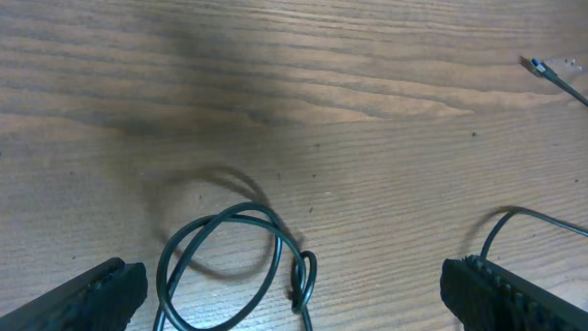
the small tight kink at (305,281) depth (metres) = 0.225
more remote of the spot at (13,174) and the spot at (577,235) = spot at (577,235)
camera-to-spot at (11,129) distance (metres) = 0.187
depth at the spot at (280,227) (metres) = 0.227
camera-nearest of the spot at (587,231) and the spot at (289,259) = spot at (289,259)
measured depth of the spot at (203,263) (metres) = 0.208
distance between the spot at (13,174) and the small tight kink at (305,281) (metres) = 0.182
